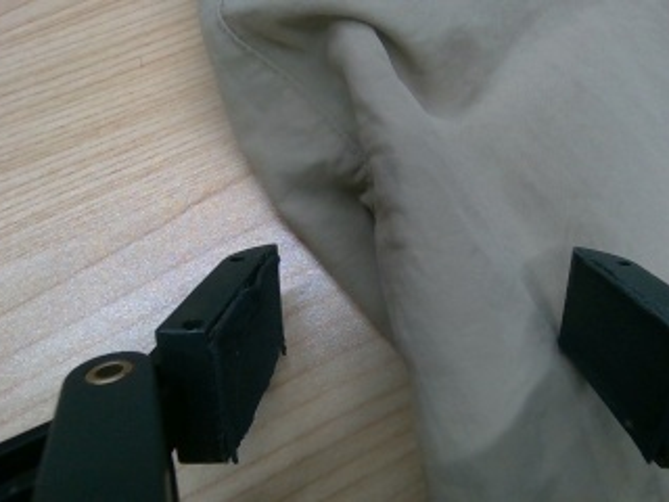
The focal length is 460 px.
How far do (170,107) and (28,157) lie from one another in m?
0.038

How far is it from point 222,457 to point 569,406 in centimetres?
6.5

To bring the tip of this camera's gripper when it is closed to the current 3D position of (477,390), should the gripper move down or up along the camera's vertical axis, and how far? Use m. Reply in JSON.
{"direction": "down", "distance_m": 0.019}

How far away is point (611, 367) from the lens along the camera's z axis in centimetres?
7.4

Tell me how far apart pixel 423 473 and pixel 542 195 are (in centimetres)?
6.5

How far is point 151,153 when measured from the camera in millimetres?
125

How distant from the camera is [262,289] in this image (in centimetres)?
8.2

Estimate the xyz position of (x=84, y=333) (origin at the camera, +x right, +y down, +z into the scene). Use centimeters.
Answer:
(-5.6, 1.9, 10.9)

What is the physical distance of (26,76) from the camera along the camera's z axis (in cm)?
13.6

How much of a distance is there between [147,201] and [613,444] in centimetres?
11.9

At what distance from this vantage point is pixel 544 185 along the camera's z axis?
0.101 metres

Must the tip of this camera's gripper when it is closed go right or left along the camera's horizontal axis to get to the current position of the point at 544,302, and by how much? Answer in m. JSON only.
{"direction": "right", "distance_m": 0.024}

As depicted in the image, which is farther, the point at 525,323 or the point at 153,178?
the point at 153,178

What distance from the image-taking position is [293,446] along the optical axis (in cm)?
9.8

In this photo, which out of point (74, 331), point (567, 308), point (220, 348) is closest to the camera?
point (220, 348)

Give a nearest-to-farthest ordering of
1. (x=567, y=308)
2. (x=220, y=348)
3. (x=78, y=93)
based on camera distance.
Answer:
(x=220, y=348) < (x=567, y=308) < (x=78, y=93)

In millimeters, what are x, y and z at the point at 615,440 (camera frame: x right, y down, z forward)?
(54, 37, 82)

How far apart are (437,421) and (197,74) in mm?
114

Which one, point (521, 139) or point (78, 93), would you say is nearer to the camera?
point (521, 139)

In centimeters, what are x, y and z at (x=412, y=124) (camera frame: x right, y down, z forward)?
(1.8, -2.8, 10.0)

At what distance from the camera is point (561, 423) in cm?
8.4

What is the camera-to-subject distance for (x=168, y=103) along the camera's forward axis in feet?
0.431

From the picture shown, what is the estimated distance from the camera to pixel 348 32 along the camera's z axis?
0.106 m

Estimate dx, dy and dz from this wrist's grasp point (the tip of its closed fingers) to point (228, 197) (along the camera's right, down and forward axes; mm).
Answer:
(-48, -21, 8)

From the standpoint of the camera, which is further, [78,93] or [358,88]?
[78,93]

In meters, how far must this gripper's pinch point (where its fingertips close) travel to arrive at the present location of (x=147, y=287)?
0.065

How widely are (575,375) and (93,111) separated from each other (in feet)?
0.452
